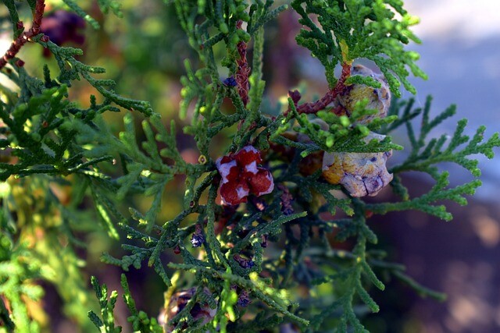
What's the camera's distance to the immature green cone near [366, 93]?
a. 168 millimeters
b. 345 millimeters
=> a
Compute the depth of the reddish brown stem near [242, 69] in camera coordinates.
a. 167 millimeters
b. 353 millimeters
=> a
From this vantage point, how far off is the surface at [376, 44]?
a. 296 millimeters
b. 154 millimeters
=> b
What depth would a depth sensor at the camera report for the surface at [266, 127]?
a. 168 millimeters
b. 97 millimeters
c. 291 millimeters
=> a
What's the depth of the surface at [353, 182] in this frame?
a. 59 millimeters
b. 167 millimeters
c. 100 millimeters
=> b
Tell me the distance from the viewpoint to the surface at [37, 5].
a. 160 millimeters
b. 79 millimeters
c. 39 millimeters
=> a
